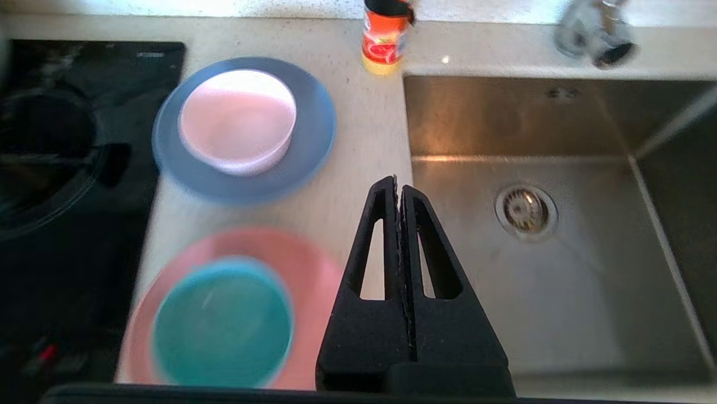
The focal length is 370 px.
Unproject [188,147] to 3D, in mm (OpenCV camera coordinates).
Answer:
(-160, -54, 338)

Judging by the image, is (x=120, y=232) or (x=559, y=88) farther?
(x=559, y=88)

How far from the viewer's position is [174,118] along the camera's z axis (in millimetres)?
377

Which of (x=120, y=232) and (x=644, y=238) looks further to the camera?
(x=644, y=238)

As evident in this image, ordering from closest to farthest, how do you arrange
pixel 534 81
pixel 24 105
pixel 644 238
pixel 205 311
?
pixel 205 311 → pixel 24 105 → pixel 534 81 → pixel 644 238

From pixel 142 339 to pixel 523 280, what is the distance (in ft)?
1.788

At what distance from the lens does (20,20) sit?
0.470 meters

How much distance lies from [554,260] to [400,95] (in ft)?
1.313

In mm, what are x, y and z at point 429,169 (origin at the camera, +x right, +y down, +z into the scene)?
(128, -68, 678)

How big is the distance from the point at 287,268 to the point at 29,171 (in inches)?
11.62

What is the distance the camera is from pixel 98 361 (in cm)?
30.6

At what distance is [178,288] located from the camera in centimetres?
29.6

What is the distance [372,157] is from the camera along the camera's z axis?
415mm

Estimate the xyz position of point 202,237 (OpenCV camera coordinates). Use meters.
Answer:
(-0.153, 0.030, 0.352)

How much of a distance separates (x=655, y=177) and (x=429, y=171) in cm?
41.2

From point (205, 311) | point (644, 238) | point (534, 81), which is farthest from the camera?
point (644, 238)

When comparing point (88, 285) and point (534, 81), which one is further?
point (534, 81)

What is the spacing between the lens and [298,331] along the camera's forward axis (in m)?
0.321

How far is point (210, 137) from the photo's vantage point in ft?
1.218

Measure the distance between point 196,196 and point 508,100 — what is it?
458 mm

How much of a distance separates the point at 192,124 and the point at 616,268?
0.687 m

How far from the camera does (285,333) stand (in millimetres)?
281

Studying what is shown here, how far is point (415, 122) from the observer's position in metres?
0.587
